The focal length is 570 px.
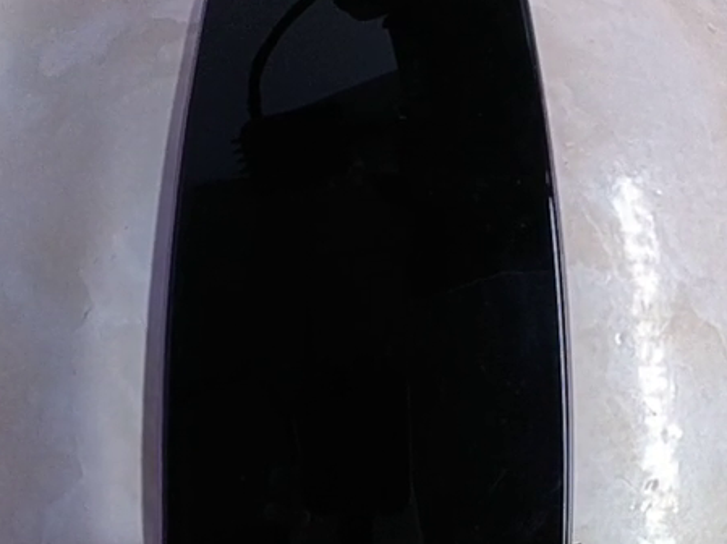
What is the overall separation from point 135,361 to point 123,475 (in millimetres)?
22

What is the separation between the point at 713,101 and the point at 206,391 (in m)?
0.130

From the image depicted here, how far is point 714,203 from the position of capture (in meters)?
0.110

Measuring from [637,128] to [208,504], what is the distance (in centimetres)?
11.6

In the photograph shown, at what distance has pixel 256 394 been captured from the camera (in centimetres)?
9.6

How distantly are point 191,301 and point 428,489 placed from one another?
0.053 meters

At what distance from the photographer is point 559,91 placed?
116mm

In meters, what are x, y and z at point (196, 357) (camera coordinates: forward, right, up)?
(0.098, -0.030, -0.015)

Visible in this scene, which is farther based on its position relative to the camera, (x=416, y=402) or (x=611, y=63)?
(x=611, y=63)

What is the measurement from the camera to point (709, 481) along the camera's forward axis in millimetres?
97

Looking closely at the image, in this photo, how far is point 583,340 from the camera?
104 mm

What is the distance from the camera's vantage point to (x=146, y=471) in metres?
0.099

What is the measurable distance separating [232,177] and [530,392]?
0.067 meters

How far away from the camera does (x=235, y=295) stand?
3.94 inches

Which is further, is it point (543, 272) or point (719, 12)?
point (719, 12)

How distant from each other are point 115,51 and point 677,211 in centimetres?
13.1

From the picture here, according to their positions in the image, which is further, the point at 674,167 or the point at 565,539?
the point at 674,167

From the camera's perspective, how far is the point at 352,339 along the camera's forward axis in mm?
98

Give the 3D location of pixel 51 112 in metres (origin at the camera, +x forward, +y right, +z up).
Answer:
(0.116, -0.072, 0.038)

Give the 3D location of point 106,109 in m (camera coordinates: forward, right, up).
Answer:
(0.116, -0.057, 0.037)

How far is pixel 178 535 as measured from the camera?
9.1 cm
